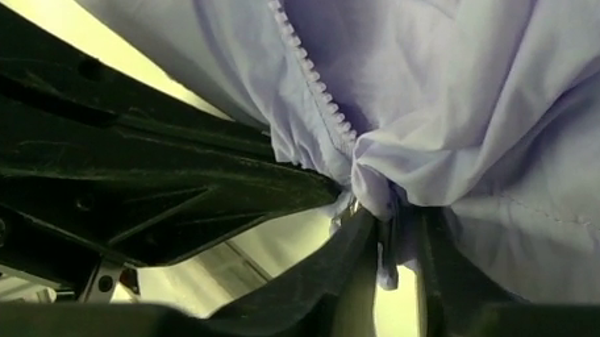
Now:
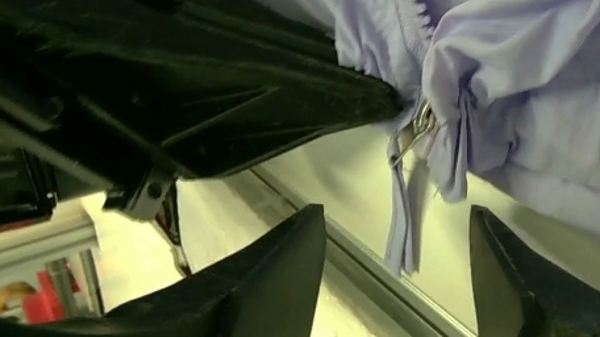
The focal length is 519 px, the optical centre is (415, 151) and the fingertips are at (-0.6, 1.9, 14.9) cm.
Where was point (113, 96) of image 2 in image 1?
[56, 208]
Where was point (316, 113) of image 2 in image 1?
[259, 203]
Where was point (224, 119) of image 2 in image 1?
[170, 214]
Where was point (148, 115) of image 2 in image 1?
[92, 217]
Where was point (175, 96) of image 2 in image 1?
[120, 194]
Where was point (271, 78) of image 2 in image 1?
[212, 180]
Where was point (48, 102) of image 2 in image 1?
out of view
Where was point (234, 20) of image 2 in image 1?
[172, 128]
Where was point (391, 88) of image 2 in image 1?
[327, 178]
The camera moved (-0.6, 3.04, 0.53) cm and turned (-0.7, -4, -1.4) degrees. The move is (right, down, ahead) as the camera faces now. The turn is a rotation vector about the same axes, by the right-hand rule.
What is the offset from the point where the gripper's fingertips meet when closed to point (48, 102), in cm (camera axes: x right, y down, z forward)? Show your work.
In image 1: out of view, so can't triangulate
Depth by eye ≈ 14.3 cm
Right of the camera ≈ -10.3 cm
Down from the camera ≈ -1.4 cm
Offset = (right, down, depth) - fingertips = (-10.3, -1.4, 14.3) - (-0.6, 1.9, 14.9) = (-9.7, -3.3, -0.6) cm
If I closed now, would that point be between the fingertips? no
